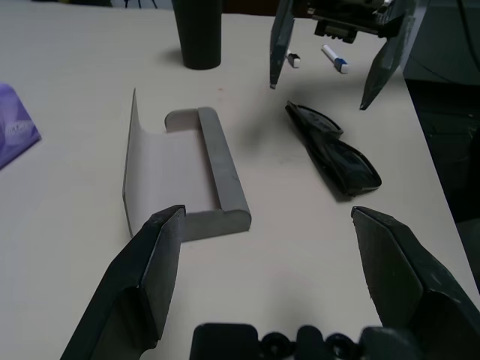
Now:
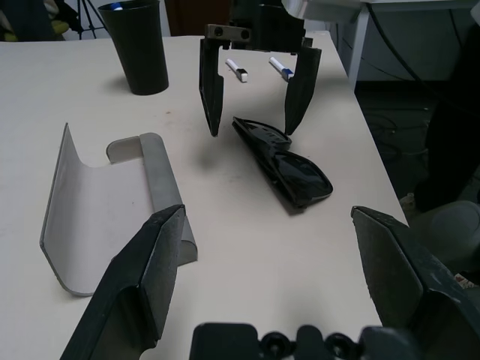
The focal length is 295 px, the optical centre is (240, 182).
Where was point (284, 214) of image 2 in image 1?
[333, 199]
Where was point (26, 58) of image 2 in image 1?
[84, 23]
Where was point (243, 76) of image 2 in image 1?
[295, 61]
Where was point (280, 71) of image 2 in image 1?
[333, 60]
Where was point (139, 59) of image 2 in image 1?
[198, 34]
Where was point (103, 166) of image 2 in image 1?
[160, 134]
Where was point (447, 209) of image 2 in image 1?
out of view
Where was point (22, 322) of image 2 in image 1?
[94, 260]
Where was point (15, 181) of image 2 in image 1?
[80, 137]
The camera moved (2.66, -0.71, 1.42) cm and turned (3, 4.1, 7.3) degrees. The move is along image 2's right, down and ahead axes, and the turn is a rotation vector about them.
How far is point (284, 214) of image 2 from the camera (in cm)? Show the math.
Same point in image 1: (333, 199)
Lens distortion: small
Corrected for the turn = (333, 199) rotated by (-3, -4.1, -7.3) degrees = (313, 204)
Parallax in x = 313 - 284 = 29 px
Pixels from centre = 313 - 240 = 73 px
Depth = (focal length × move right - pixels from centre × move ahead) / parallax = (295 × 2.66 - 73 × 1.42) / 29 = (784.7 - 103.66) / 29 = 681.04 / 29 = 23.5 cm
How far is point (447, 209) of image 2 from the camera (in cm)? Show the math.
Same point in image 1: out of view, so can't triangulate
Depth ≈ 38.3 cm
